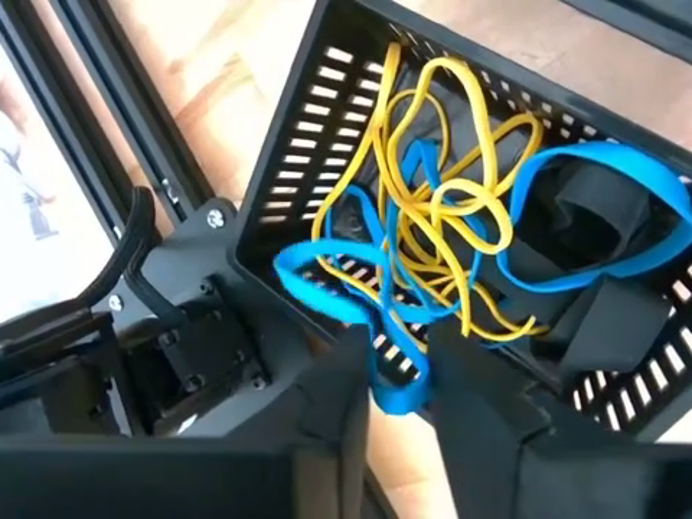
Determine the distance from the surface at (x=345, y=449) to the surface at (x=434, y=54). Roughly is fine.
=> It comes to 13 centimeters.
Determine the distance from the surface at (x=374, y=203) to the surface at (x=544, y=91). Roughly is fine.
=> It comes to 10 centimeters.
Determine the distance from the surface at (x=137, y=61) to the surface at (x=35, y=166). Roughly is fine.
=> It comes to 12 centimeters.
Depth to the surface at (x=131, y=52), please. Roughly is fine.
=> It's 26 centimeters away.
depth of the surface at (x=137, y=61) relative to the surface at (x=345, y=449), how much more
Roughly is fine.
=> Estimated 21 centimeters.
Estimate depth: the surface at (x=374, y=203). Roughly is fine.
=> 21 centimeters from the camera.
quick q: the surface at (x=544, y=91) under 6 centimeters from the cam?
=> no
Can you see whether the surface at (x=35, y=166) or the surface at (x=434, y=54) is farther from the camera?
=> Farther: the surface at (x=35, y=166)
